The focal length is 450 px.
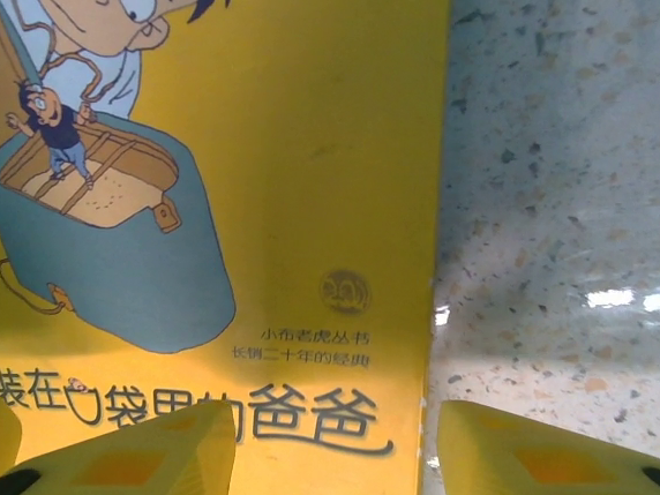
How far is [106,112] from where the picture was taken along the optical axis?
0.085m

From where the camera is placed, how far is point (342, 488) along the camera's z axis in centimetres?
11.2

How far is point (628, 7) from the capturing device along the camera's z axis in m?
0.071

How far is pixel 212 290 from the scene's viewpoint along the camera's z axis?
0.096 meters

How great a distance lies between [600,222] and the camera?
8.5 centimetres

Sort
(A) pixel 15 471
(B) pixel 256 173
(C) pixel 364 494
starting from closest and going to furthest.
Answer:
(A) pixel 15 471, (B) pixel 256 173, (C) pixel 364 494

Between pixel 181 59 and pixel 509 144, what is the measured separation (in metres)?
0.061

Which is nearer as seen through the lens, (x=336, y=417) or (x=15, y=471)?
(x=15, y=471)

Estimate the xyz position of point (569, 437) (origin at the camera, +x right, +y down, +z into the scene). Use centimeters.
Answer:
(3.8, 3.0, 7.1)

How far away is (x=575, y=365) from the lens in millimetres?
98

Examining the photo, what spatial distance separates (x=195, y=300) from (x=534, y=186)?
0.073 m

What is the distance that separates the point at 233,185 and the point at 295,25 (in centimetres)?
3.0

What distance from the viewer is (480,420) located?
7.8 centimetres

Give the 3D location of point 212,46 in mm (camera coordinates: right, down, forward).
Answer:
(-20, -34, 77)

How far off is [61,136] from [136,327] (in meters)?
0.044

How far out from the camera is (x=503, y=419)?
0.079 metres

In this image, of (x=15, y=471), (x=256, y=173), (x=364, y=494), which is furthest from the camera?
(x=364, y=494)

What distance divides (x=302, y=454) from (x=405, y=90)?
0.087m

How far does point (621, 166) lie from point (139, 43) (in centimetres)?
8.8

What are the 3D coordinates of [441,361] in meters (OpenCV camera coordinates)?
(0.026, 0.027, 0.106)

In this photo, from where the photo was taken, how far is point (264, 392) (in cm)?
10.5

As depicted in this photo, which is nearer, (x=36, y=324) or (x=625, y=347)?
(x=625, y=347)
